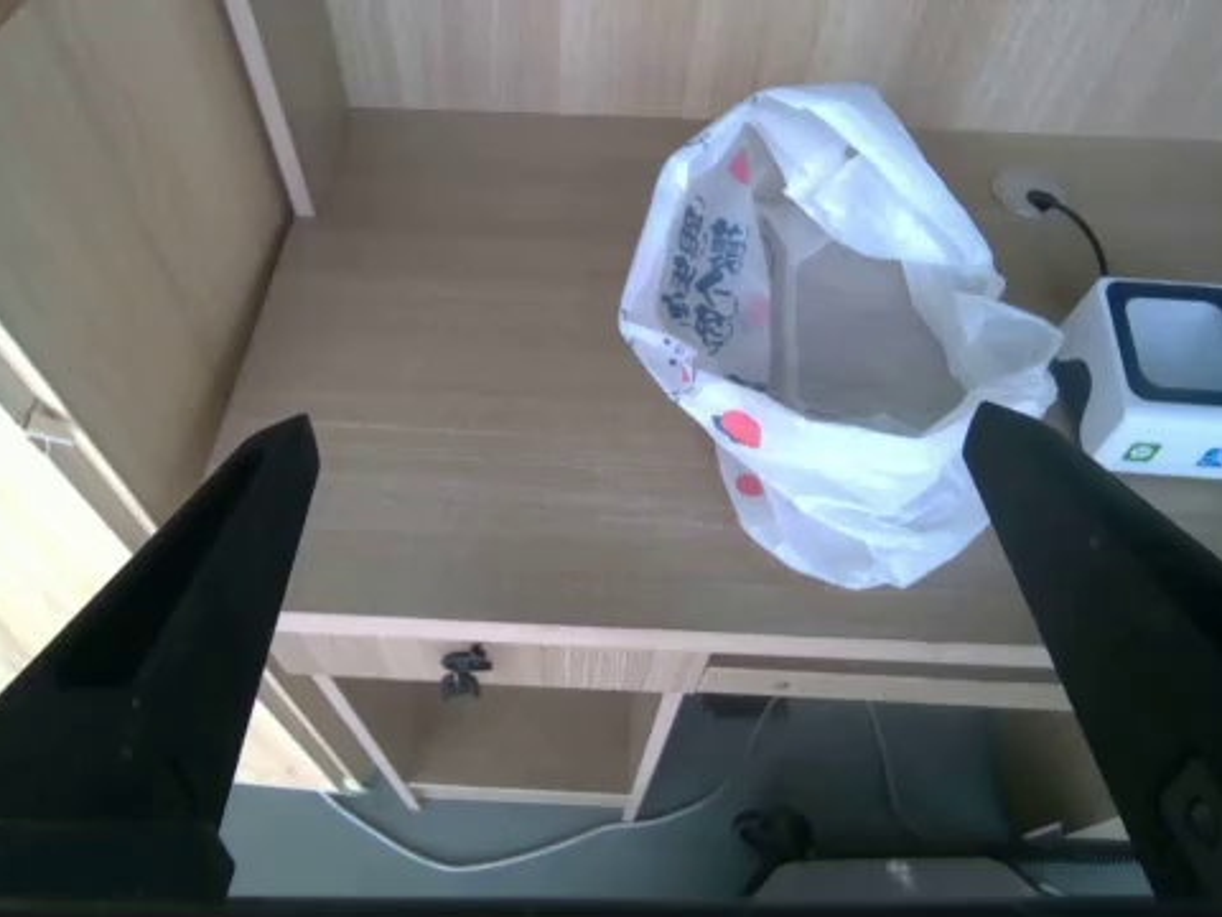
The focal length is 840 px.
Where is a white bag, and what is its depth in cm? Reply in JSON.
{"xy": [823, 332], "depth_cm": 58.8}
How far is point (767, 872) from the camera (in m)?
1.055
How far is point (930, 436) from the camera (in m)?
0.419
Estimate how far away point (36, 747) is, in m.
0.074
